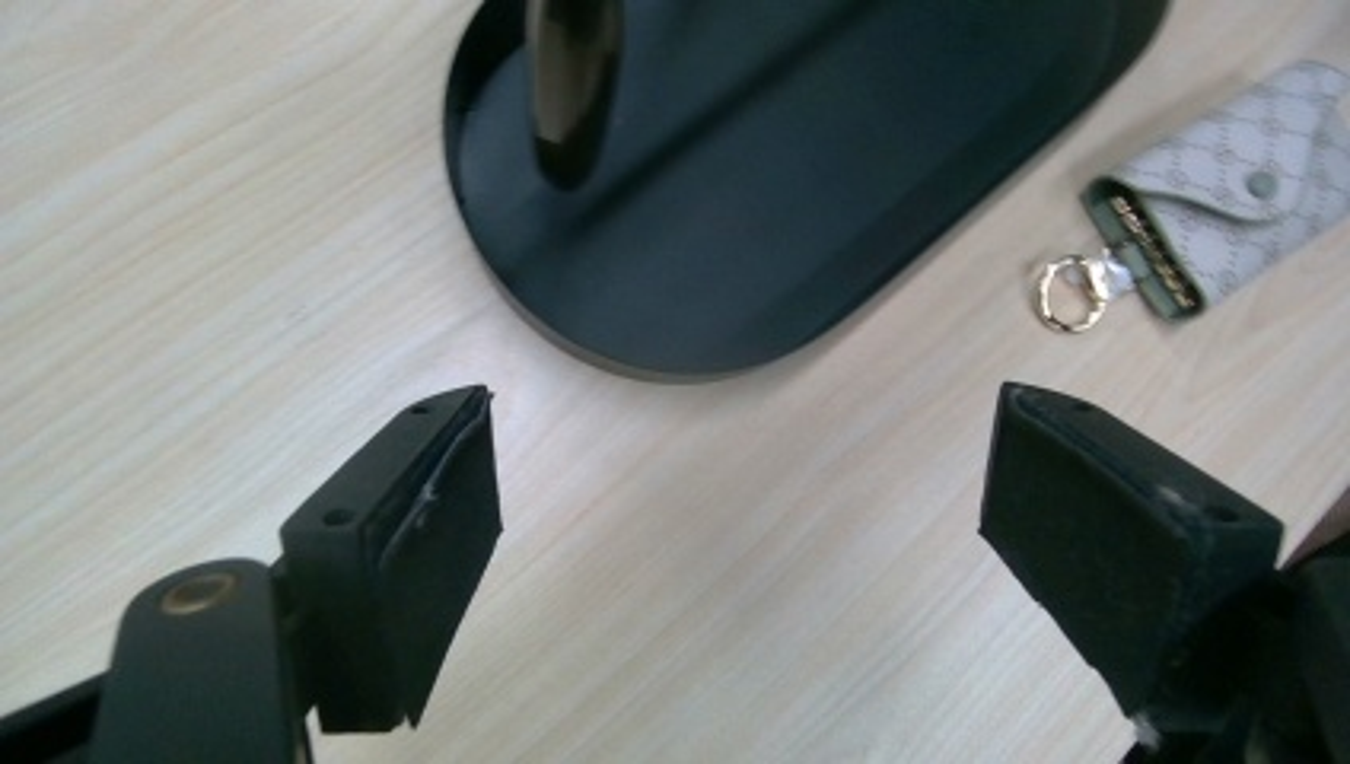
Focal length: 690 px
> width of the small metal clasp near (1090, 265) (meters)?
Something like 0.027 m.
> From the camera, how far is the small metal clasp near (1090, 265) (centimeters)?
25.8 cm or so.
